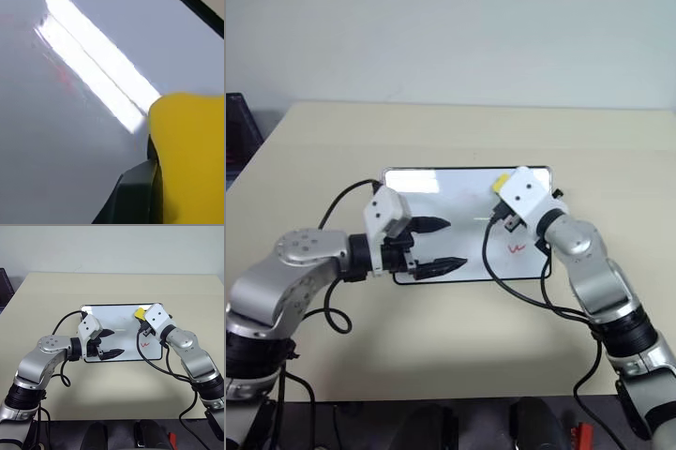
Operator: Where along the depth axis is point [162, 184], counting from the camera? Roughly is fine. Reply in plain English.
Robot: About 90 millimeters.
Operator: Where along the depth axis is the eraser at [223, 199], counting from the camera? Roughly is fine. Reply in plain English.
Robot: About 87 millimeters.
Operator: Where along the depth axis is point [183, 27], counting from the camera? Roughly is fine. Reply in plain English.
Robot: About 132 millimeters.
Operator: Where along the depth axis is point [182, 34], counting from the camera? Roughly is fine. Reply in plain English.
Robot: About 131 millimeters.
